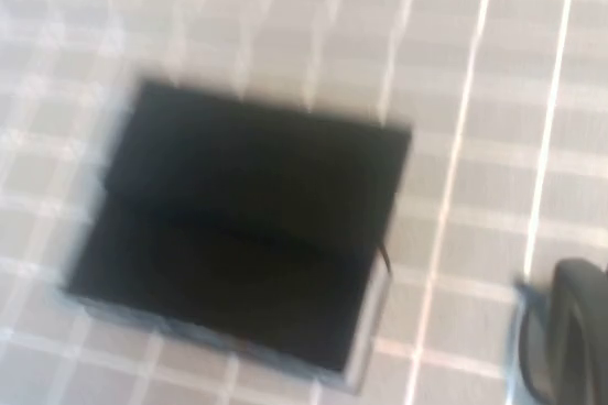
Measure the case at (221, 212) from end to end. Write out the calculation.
Real size ≈ 16.5 cm
Opposite edges: (104, 179), (389, 260)
Size in pixels = √((389 - 104)² + (260 - 179)²) = 296 px
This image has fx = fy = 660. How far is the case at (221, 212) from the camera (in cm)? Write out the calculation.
Depth = focal length × real size / size in pixels = 660 × 16.5 / 296 = 36.8 cm
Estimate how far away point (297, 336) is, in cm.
32.7
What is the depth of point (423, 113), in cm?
40.4
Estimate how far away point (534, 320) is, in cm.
34.7
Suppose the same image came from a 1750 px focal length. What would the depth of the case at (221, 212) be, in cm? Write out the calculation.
Depth = focal length × real size / size in pixels = 1750 × 16.5 / 296 = 97.6 cm
